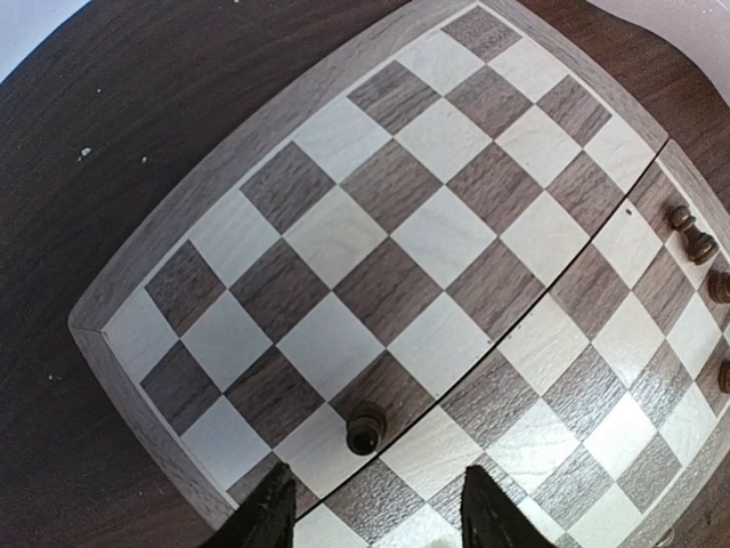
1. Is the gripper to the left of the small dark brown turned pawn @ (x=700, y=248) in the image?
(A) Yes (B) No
A
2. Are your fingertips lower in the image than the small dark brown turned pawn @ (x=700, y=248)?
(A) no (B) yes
B
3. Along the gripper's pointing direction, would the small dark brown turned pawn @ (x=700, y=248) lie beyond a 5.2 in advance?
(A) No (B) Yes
A
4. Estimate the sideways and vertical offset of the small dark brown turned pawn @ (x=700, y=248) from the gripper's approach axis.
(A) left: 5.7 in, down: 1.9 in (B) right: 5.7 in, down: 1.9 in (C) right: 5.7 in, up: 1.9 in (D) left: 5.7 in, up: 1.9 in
C
